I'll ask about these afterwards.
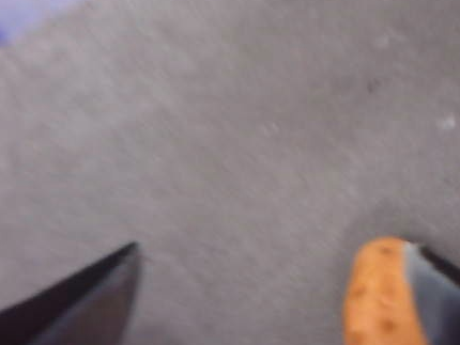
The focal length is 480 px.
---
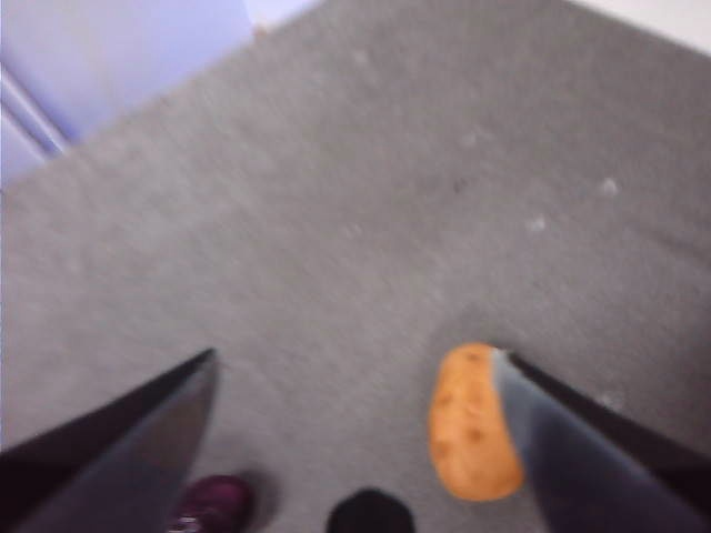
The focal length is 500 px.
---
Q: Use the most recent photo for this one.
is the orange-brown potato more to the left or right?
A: Right.
